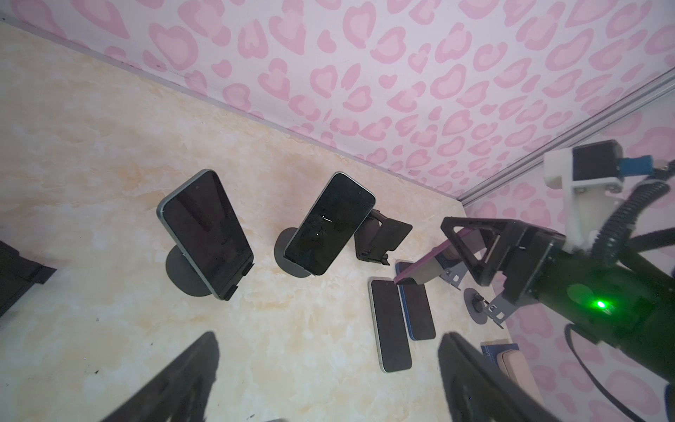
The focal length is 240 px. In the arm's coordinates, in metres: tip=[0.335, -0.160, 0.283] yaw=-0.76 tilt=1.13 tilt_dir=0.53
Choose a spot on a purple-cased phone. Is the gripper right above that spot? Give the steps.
Purple-cased phone: pixel (423, 264)
Going straight down, the gripper lands at: (213, 371)
Gap right in the image ≈ 0.220 m
Gap up in the image ≈ 0.113 m
Image right, in the arm's axes = (cos(yaw), sin(yaw)) = (cos(-0.76), sin(-0.76)) = (0.725, -0.689)
Image up, in the arm's axes = (-sin(yaw), cos(yaw)) = (0.689, 0.725)
Move = gap right · image right + gap up · image up = 0.220 · (0.725, -0.689) + 0.113 · (0.689, 0.725) = (0.237, -0.070) m
Target = tip + move = (0.335, -0.160) + (0.237, -0.070) = (0.572, -0.230) m
Length of the move = √(0.237² + (-0.070)²) = 0.247 m
Lined up (within 0.02 m)? 0.247 ≥ 0.02, so no
